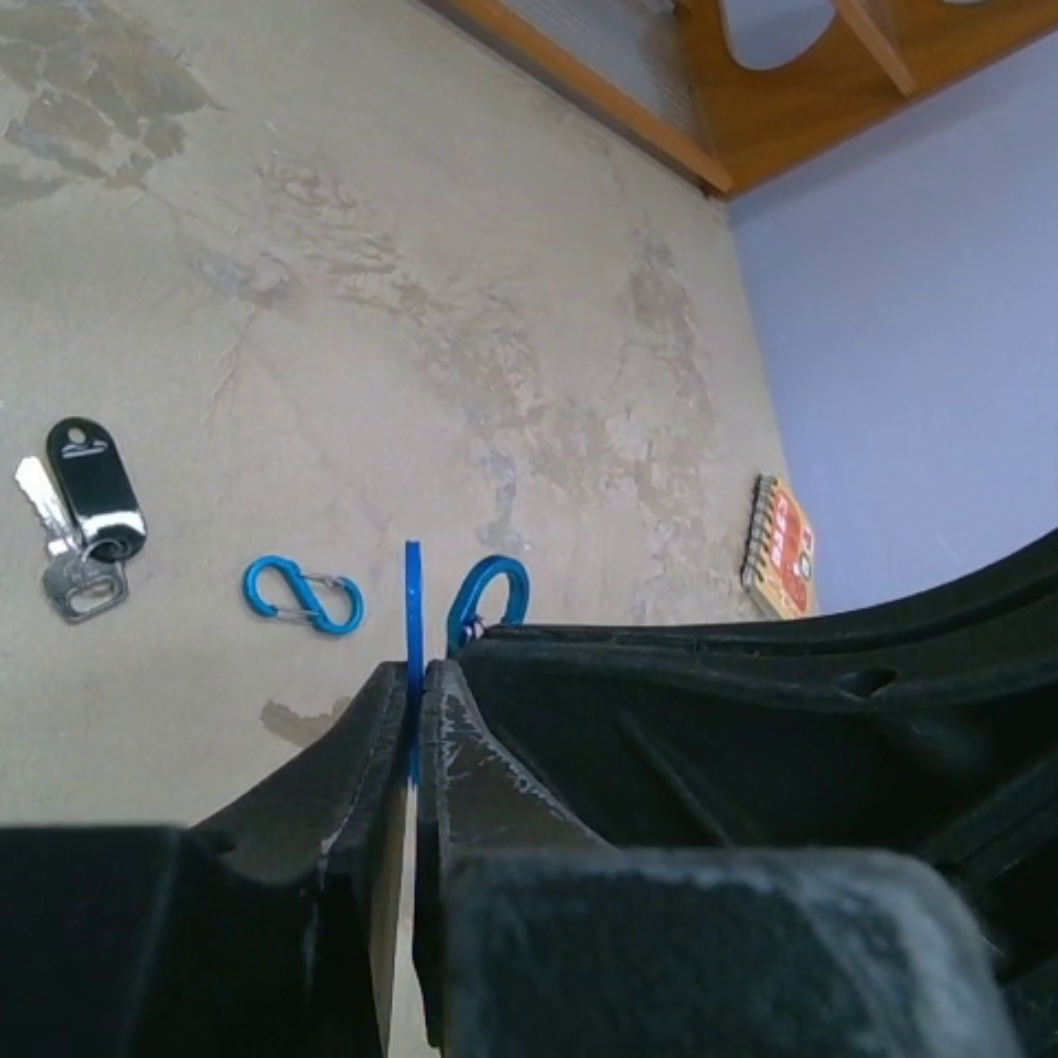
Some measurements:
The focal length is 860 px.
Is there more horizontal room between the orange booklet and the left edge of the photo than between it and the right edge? yes
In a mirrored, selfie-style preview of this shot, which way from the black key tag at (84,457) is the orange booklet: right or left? left
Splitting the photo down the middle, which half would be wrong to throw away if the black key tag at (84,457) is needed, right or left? left
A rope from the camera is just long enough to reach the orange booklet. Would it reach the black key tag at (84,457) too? yes
